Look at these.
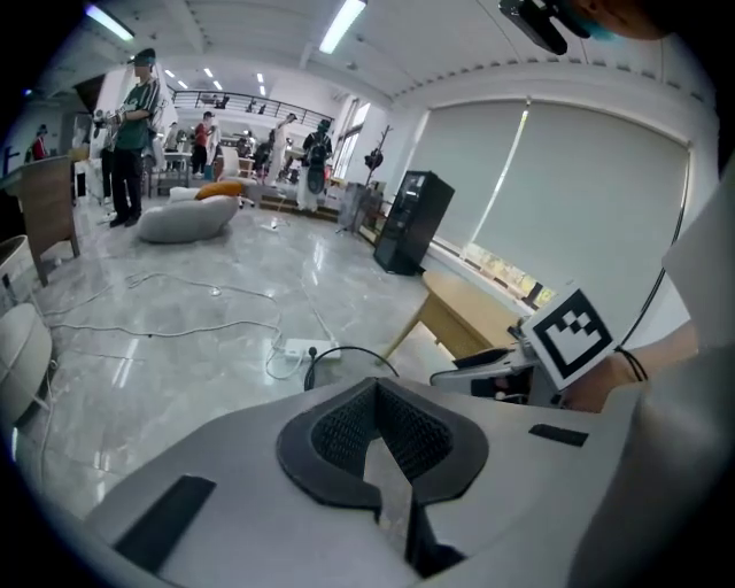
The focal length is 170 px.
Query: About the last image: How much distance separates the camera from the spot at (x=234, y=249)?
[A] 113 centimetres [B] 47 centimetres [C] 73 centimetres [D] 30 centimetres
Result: A
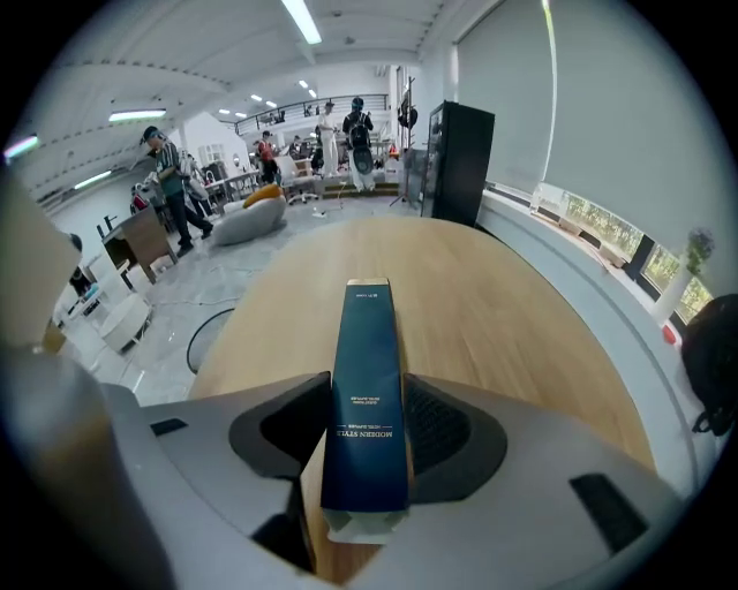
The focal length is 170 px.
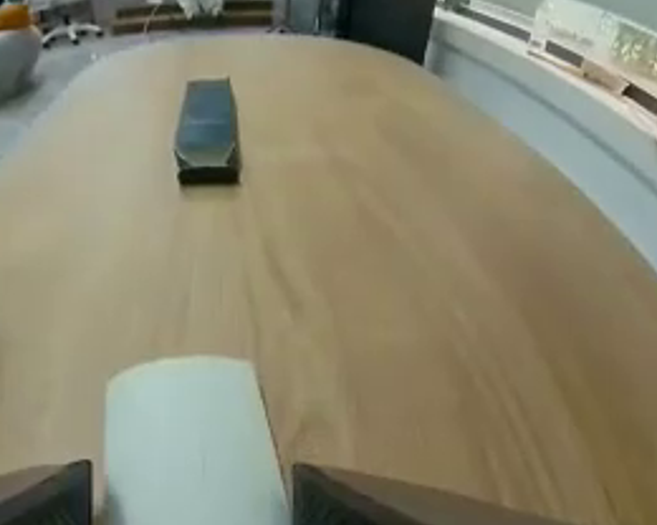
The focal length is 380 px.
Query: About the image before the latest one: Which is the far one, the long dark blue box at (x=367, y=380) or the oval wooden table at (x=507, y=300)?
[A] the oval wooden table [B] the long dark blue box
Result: A
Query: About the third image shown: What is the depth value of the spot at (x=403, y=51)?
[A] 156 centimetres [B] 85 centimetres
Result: A
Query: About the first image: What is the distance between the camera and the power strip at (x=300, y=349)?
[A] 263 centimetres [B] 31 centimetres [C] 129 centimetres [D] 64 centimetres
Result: D
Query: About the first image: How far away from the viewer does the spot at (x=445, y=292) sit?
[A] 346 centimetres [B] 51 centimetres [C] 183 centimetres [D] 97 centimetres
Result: B
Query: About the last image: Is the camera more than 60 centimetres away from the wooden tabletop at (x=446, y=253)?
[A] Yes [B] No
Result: B
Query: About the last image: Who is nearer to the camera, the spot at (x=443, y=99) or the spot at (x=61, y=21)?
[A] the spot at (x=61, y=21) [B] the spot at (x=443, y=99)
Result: B
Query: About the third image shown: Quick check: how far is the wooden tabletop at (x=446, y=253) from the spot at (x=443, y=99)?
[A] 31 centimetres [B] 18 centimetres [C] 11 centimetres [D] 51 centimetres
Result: A
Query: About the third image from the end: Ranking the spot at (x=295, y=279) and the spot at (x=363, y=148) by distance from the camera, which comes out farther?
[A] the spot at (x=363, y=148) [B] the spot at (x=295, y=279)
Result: A
